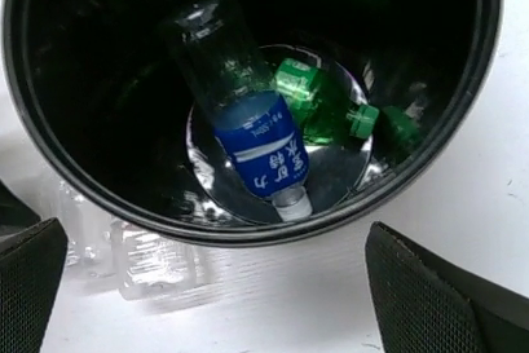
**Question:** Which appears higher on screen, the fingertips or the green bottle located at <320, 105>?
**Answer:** In the 2D image, the green bottle located at <320, 105> appears higher than the fingertips.

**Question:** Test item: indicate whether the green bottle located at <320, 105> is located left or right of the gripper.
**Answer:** From what I can see, right.

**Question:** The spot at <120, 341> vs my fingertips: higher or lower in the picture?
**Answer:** The spot at <120, 341> is lower in the picture.

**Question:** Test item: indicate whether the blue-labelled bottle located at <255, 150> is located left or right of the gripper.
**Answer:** From what I can see, right.

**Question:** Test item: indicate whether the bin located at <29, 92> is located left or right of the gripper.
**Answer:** From what I can see, left.

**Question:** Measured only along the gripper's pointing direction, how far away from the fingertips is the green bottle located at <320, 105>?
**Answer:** The green bottle located at <320, 105> is 25.5 cm ahead.

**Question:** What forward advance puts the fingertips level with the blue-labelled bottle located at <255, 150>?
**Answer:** About 19.2 cm, forward only.

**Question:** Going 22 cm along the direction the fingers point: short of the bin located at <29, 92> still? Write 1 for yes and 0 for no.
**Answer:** 0

